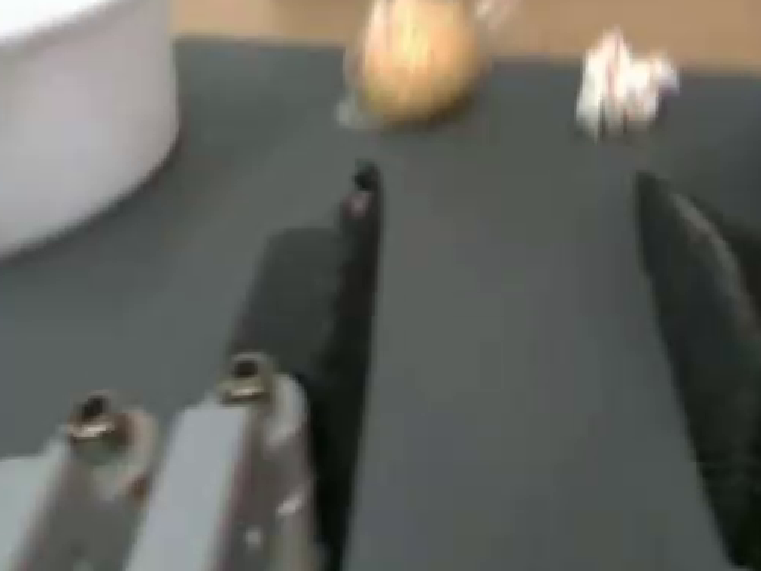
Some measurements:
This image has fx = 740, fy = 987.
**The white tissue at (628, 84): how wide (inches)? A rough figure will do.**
2 in

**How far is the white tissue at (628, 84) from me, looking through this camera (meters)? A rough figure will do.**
0.43 m

